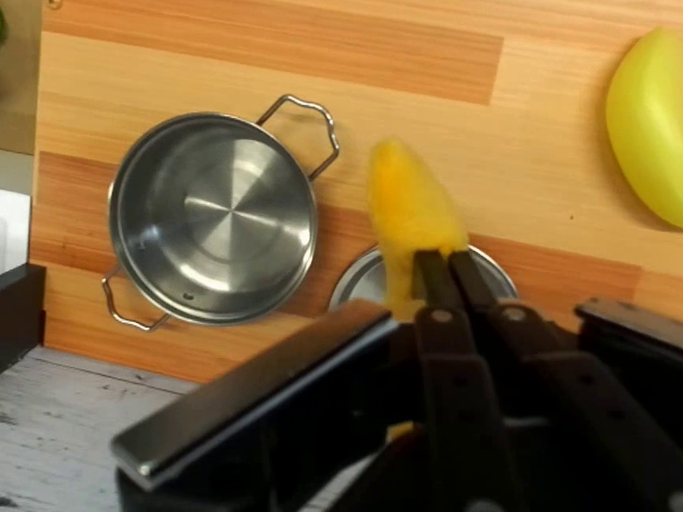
I'm curious how wide the upright metal pot at pixel (210,220) is. Roughly is fine.
10 cm or so.
What's the depth of the yellow banana toy at pixel (658,141) in this frame? Roughly is fine.
Close to 24 cm.
How far do you reckon the carrot plushie at pixel (409,212) is from the yellow banana toy at pixel (658,141)? Roughly is fine.
About 13 cm, straight-line.
